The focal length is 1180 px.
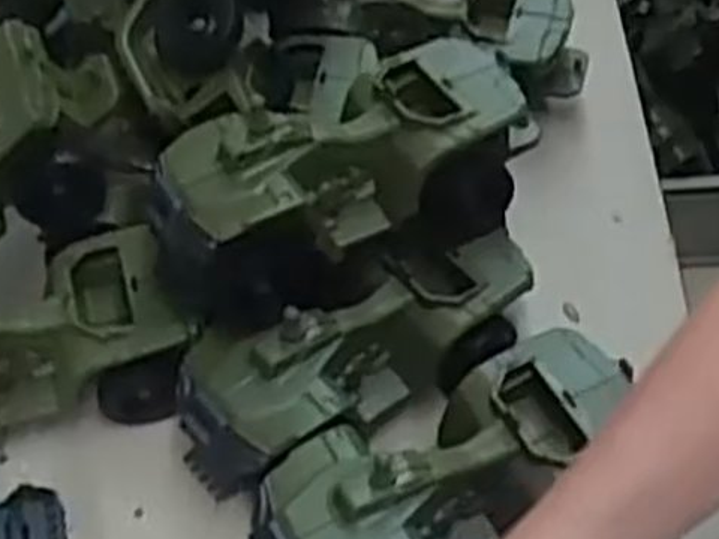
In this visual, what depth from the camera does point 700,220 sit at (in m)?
1.423

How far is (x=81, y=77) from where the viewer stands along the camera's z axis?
588 mm

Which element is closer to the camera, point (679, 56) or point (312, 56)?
point (312, 56)

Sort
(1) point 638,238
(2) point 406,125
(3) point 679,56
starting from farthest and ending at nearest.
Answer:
(3) point 679,56, (1) point 638,238, (2) point 406,125

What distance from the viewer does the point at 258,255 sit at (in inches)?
21.31

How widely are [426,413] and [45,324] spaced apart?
0.643 ft

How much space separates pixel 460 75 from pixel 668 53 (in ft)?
2.834

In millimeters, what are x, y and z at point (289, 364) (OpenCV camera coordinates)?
(-32, 44, 543)

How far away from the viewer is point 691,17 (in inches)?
54.44

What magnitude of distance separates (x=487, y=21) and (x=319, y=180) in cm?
24.1

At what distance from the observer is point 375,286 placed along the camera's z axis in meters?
0.592

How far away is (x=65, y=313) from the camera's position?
571 mm

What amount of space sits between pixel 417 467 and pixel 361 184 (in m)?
0.143

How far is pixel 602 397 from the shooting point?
0.531 m

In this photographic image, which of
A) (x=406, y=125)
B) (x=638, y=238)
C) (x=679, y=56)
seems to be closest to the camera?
(x=406, y=125)

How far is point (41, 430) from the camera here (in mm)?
594

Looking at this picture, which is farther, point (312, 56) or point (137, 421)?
point (312, 56)

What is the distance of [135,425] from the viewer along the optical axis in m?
0.602

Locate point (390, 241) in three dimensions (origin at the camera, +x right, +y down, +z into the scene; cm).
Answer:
(1.5, -1.4, 57.9)

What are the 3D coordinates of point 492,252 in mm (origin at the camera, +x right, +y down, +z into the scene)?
(66, -9, 583)

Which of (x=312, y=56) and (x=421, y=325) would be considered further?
(x=312, y=56)

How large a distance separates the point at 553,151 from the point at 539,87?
45 millimetres

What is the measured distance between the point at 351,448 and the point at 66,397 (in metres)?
0.150
